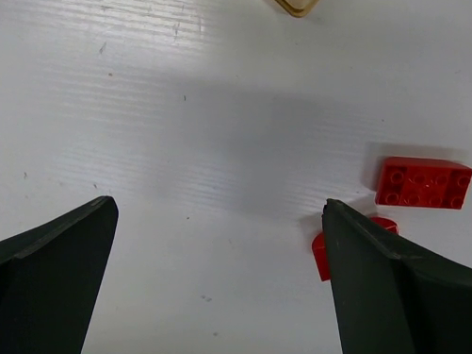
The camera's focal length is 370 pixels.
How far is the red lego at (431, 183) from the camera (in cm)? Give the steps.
Actual size: about 6.2 cm
Edges: (380, 180), (467, 186)
Size in the image = sqrt((467 - 380)^2 + (186 - 180)^2) = 87 px
Distance from the camera = focal length * actual size / size in the image = 370 * 6.2 / 87 = 26.4 cm
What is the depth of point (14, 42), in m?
0.239
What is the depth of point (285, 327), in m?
0.326
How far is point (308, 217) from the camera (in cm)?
28.7
